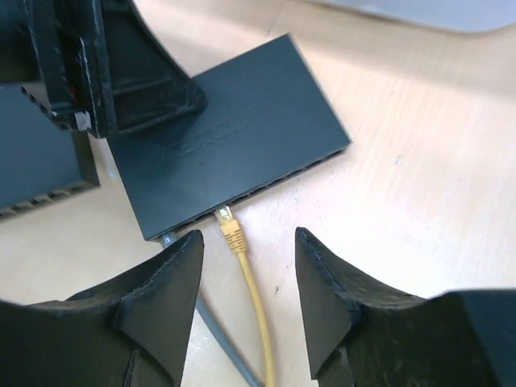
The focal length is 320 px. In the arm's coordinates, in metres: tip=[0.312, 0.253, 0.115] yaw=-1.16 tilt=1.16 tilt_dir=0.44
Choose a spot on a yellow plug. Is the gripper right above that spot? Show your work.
Yellow plug: at (231, 232)
Spot straight below the gripper: (261, 255)
Error right in the image ≈ -0.020 m
Error up in the image ≈ 0.015 m
Image right, in the arm's axes = (cos(yaw), sin(yaw)) = (cos(-1.16), sin(-1.16)) = (0.399, -0.917)
Image up, in the arm's axes = (-sin(yaw), cos(yaw)) = (0.917, 0.399)
Move = error right × image right + error up × image up = -0.020 × (0.399, -0.917) + 0.015 × (0.917, 0.399) = (0.006, 0.024) m
Goal = tip + move = (0.312, 0.253) + (0.006, 0.024) = (0.318, 0.277) m
Distance to move = √(0.006² + 0.024²) = 0.025 m
Lined up (within 0.02 m)? 0.025 ≥ 0.02, so no
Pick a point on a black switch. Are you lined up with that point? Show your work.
Black switch: at (243, 130)
Spot straight below the gripper: (261, 255)
Error right in the image ≈ -0.009 m
Error up in the image ≈ 0.084 m
Image right, in the arm's axes = (cos(yaw), sin(yaw)) = (cos(-1.16), sin(-1.16)) = (0.399, -0.917)
Image up, in the arm's axes = (-sin(yaw), cos(yaw)) = (0.917, 0.399)
Move = error right × image right + error up × image up = -0.009 × (0.399, -0.917) + 0.084 × (0.917, 0.399) = (0.073, 0.042) m
Goal = tip + move = (0.312, 0.253) + (0.073, 0.042) = (0.385, 0.295) m
Distance to move = √(0.073² + 0.042²) = 0.084 m
Lined up (within 0.02 m)? 0.084 ≥ 0.02, so no
